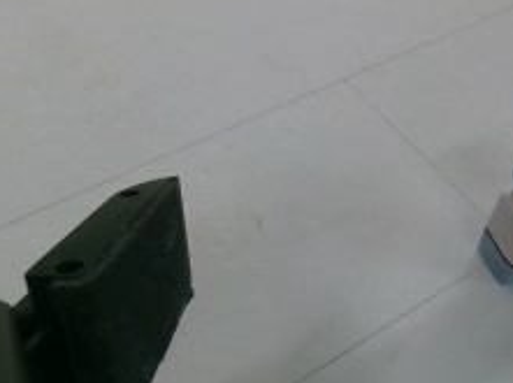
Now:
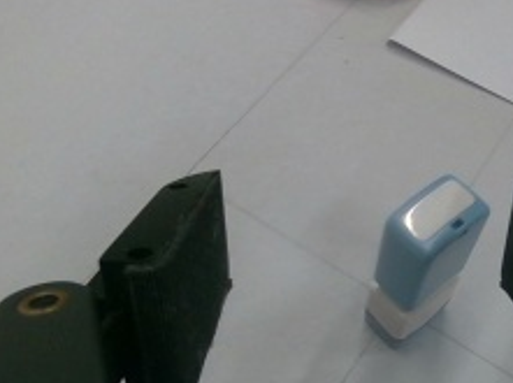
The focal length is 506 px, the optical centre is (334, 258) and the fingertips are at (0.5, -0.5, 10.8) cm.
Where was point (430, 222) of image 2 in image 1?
out of view
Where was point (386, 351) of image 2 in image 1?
[491, 286]
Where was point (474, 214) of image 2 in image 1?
out of view
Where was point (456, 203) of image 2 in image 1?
out of view
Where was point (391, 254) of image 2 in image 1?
out of view
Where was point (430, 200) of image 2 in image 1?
out of view
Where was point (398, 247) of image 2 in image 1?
out of view
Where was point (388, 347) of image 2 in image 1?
[495, 280]
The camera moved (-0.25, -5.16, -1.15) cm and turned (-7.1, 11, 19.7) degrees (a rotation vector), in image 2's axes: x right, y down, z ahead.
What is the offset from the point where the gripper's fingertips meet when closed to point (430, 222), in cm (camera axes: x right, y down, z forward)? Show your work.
In image 1: out of view, so can't triangulate
Depth by eye ≈ 11.2 cm
Right of the camera = (x - centre x) × depth / focal length = (430 - 334) × 11.2 / 506 = 2.1 cm
Down from the camera = (y - centre y) × depth / focal length = (222 - 258) × 11.2 / 506 = -0.8 cm
Offset = (right, down, depth) - fingertips = (2.1, -0.8, 11.2) - (0.5, -0.5, 10.8) = (1.6, -0.3, 0.4) cm
Between the fingers? maybe
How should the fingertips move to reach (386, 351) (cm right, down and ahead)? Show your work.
In image 1: (491, 286)
Lens distortion: small
Without the rotation = (491, 286) rotated by (7.1, -11, -19.7) degrees = (381, 188)
Shift in y = 188 - 351 = -163 px
Pixels from centre = 188 - 258 = -70 px
Depth = (focal length × move down - pixels from centre × move ahead) / shift = (506 × (-5.16) - (-70) × (-1.15)) / (-163) = (-2610.96 - 80.5) / (-163) = -2691.46 / (-163) = 16.5 cm
Right of the camera = (x - centre x) × depth / focal length = (386 - 334) × 16.5 / 506 = 1.7 cm
Down from the camera = (y - centre y) × depth / focal length = (351 - 258) × 16.5 / 506 = 3.0 cm
Offset = (right, down, depth) - fingertips = (1.7, 3.0, 16.5) - (0.5, -0.5, 10.8) = (1.2, 3.5, 5.7) cm
Between the fingers? no
